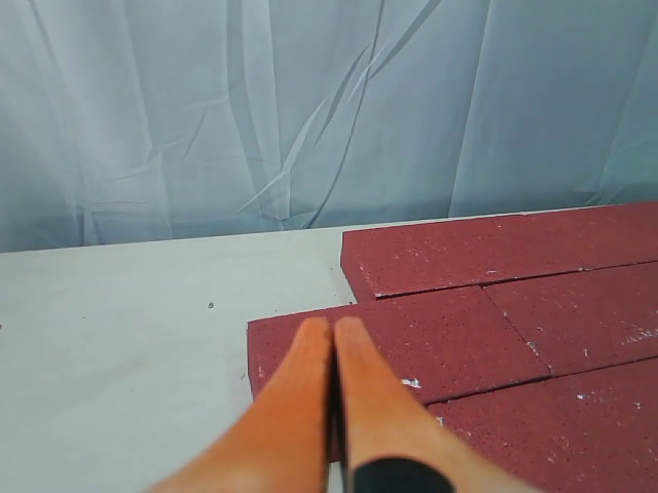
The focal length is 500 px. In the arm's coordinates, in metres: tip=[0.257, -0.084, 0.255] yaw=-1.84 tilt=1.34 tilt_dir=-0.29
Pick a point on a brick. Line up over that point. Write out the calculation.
Brick: pixel (586, 320)
Going straight down, the gripper lands: below the image
Offset right in the image ≈ 0.266 m
Offset up in the image ≈ 0.266 m
Image right, in the arm's axes = (cos(yaw), sin(yaw)) = (cos(-1.84), sin(-1.84)) = (-0.266, -0.964)
Image up, in the arm's axes = (-sin(yaw), cos(yaw)) = (0.964, -0.266)
Move = offset right × image right + offset up × image up = 0.266 × (-0.266, -0.964) + 0.266 × (0.964, -0.266) = (0.186, -0.327) m
New position = tip + move = (0.257, -0.084) + (0.186, -0.327) = (0.443, -0.411) m
Length of the move = √(0.186² + (-0.327)²) = 0.376 m
Already lined up (within 0.02 m)? 0.376 ≥ 0.02, so no
